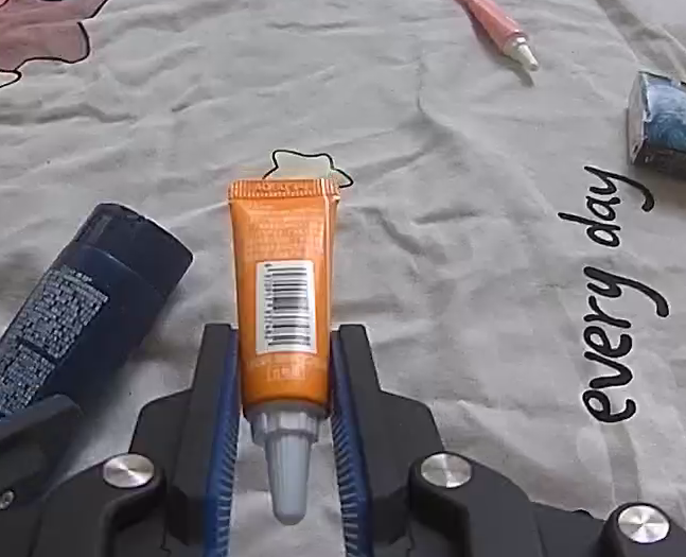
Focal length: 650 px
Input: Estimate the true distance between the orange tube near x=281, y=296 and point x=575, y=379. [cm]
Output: 13.3 cm.
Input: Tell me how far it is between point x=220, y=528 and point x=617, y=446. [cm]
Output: 16.3 cm.
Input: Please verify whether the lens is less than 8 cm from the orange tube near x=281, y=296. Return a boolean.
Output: False
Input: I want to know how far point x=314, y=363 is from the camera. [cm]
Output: 11.3 cm.
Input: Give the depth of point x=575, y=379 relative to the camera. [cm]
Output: 21.3 cm.
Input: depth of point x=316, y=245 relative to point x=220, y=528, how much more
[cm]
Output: 5.0 cm.
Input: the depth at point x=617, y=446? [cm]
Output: 20.1 cm.
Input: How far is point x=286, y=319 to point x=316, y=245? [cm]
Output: 2.0 cm.
